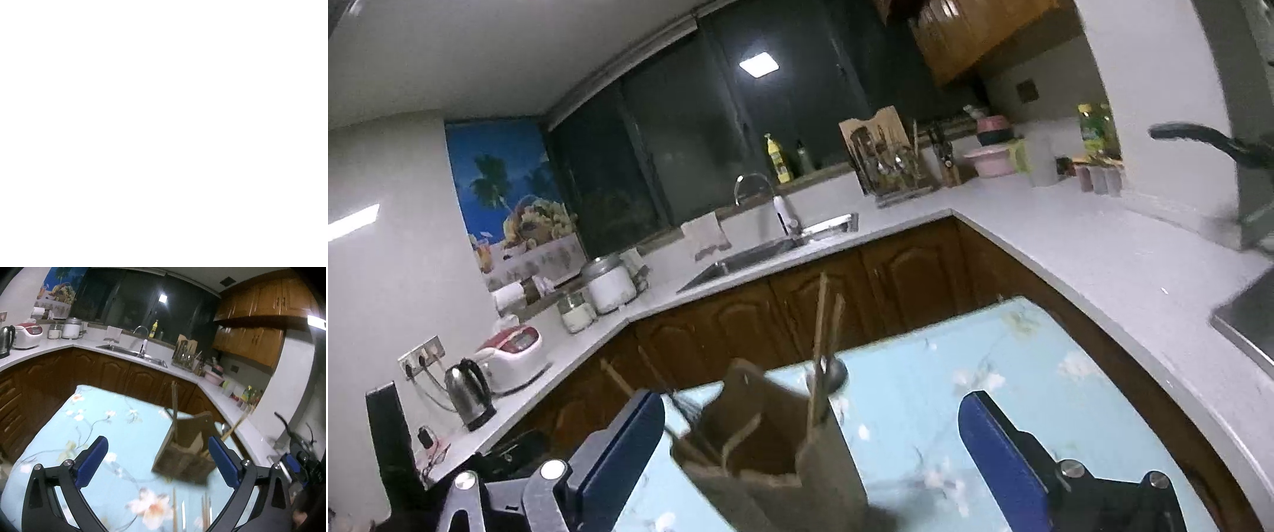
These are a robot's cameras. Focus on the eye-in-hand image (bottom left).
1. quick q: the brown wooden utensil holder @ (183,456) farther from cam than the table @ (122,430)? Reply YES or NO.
NO
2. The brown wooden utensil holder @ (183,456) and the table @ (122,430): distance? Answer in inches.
8.8 inches
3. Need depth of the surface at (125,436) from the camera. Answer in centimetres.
37.3 centimetres
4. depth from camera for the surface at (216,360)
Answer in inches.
71.6 inches
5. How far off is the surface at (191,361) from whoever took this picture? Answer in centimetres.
155.4 centimetres
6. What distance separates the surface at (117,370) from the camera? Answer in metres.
1.202 metres
